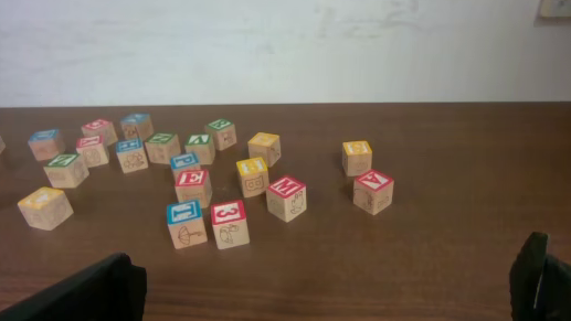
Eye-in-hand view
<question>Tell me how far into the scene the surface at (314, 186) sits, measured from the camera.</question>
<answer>414 millimeters</answer>
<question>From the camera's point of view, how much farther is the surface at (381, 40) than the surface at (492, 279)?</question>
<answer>267 millimeters</answer>
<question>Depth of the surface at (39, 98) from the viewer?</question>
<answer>670 millimeters</answer>
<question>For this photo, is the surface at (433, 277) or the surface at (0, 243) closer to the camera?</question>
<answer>the surface at (433, 277)</answer>
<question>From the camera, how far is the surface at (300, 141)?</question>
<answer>510 millimeters</answer>
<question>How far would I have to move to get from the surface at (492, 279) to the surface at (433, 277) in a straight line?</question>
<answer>48 millimeters</answer>
